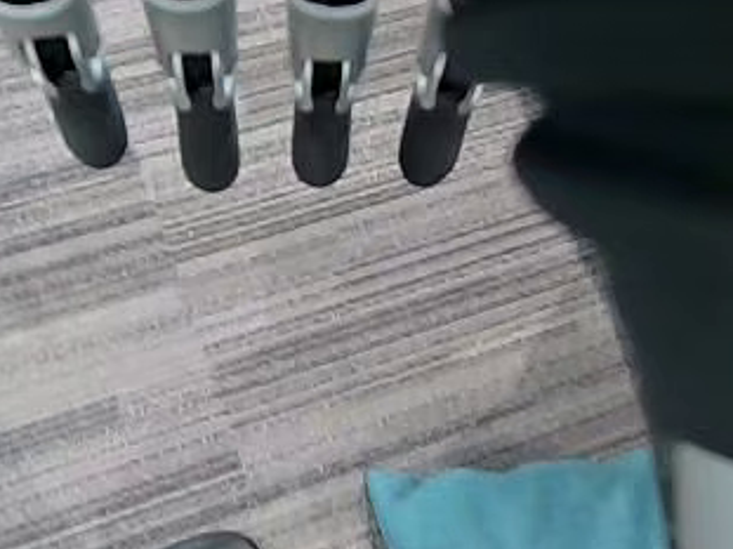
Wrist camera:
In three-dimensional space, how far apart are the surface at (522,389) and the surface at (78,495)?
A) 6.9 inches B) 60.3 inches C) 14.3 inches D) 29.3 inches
C) 14.3 inches
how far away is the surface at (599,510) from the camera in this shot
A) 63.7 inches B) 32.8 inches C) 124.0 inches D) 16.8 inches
D) 16.8 inches
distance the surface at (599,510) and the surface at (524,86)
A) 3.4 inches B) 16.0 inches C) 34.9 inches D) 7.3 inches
B) 16.0 inches
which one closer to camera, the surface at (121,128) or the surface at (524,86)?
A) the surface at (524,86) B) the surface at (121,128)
A) the surface at (524,86)
